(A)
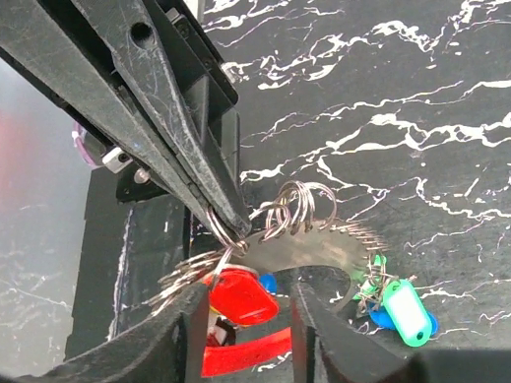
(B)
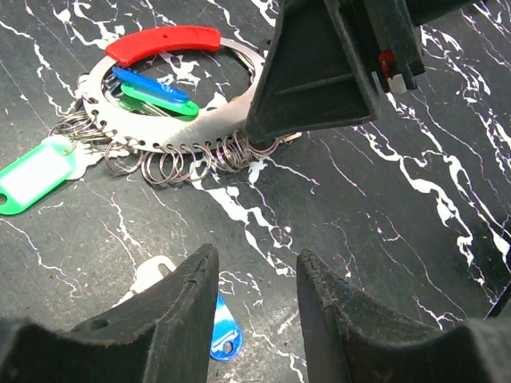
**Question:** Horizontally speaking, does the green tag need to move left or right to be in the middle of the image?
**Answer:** right

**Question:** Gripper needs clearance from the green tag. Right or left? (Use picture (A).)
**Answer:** left

